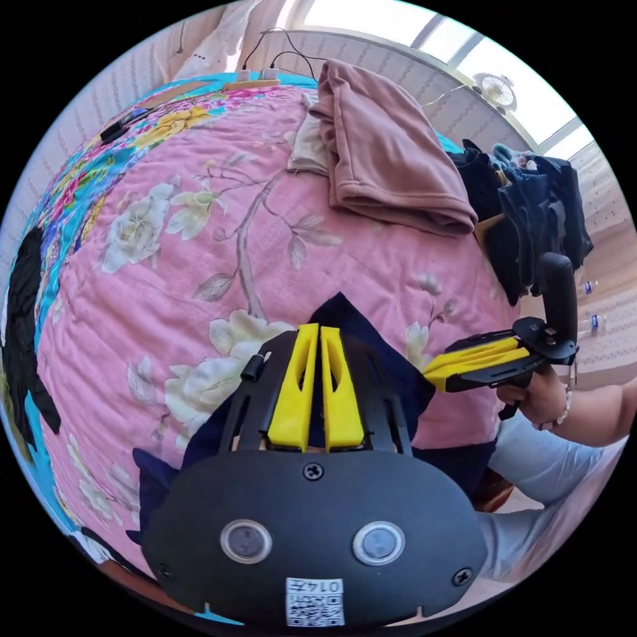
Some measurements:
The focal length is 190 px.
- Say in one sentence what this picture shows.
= A fisheye view shows a gripper with yellow fingers over a bed with a pink floral cover, with folded clothes on it and a person's hand holding a second gripper at the right.
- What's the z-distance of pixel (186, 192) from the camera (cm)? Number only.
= 18.3
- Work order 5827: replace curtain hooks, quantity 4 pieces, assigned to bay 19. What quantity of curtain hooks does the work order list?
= 4 pieces
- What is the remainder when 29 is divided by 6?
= The remainder is 5
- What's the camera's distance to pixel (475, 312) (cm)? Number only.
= 27.0
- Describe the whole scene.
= A black gripper with two yellow fingers is in the foreground, over dark blue fabric on a bed covered in pink floral cloth. Folded mauve and dark clothes lie toward the back and right, and a hand wearing a bracelet holds another yellow-fingered gripper. Behind the bed are a pale wall and a bright window.
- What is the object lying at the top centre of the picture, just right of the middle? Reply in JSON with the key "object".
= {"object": "folded mauve garment"}
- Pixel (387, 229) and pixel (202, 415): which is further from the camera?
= pixel (387, 229)
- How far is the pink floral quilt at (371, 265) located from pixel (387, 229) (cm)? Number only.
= 8.0
